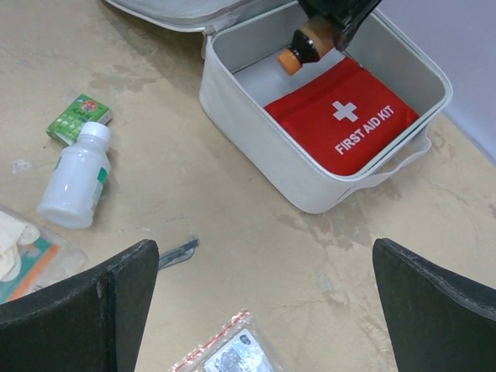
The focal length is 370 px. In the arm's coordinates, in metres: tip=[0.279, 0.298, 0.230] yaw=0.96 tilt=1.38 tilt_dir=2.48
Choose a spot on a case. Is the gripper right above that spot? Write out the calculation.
Case: at (259, 151)
Spot straight below the gripper: (209, 331)
Offset right in the picture ≈ 0.038 m
Offset up in the picture ≈ 0.183 m
Picture right, in the arm's axes = (cos(yaw), sin(yaw)) = (cos(0.96), sin(0.96)) = (0.574, 0.819)
Picture up, in the arm's axes = (-sin(yaw), cos(yaw)) = (-0.819, 0.574)
Move = offset right × picture right + offset up × picture up = 0.038 × (0.574, 0.819) + 0.183 × (-0.819, 0.574) = (-0.128, 0.136) m
New position = tip + move = (0.279, 0.298) + (-0.128, 0.136) = (0.151, 0.434) m
Length of the move = √((-0.128)² + 0.136²) = 0.187 m
Lined up (within 0.02 m)? 0.187 ≥ 0.02, so no
